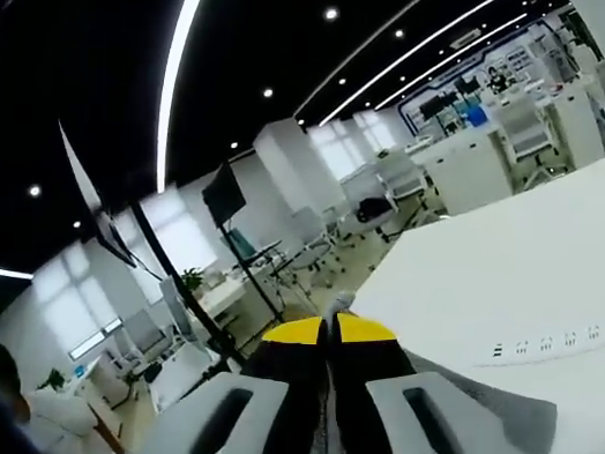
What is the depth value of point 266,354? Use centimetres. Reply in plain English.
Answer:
The estimated depth of point 266,354 from the camera is 7.5cm.
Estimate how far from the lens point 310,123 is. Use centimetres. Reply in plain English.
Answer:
Point 310,123 sits 524.7cm from the camera.
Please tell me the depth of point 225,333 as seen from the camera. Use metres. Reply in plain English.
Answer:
The distance from the camera to point 225,333 is 0.745m.
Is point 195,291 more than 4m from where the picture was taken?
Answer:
no
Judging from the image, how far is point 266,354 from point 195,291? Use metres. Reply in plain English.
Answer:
In the real scene, point 266,354 and point 195,291 are separated by 3.033m, point to point.
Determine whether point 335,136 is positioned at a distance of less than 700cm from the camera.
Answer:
yes
